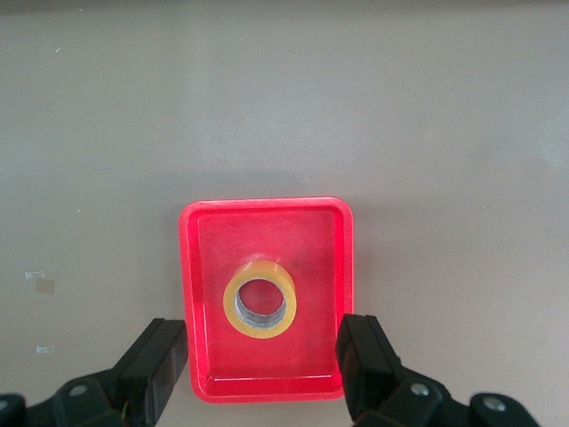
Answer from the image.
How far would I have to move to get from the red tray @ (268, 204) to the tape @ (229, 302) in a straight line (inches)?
roughly 6.3 in
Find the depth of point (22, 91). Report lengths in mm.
Somewhere near 524 mm.
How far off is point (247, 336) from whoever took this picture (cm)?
57.3 cm from the camera.
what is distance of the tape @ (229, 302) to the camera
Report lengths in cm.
52.0 cm.
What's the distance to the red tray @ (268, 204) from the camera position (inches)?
It's roughly 20.6 in from the lens.
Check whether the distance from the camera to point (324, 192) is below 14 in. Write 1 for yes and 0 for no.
0
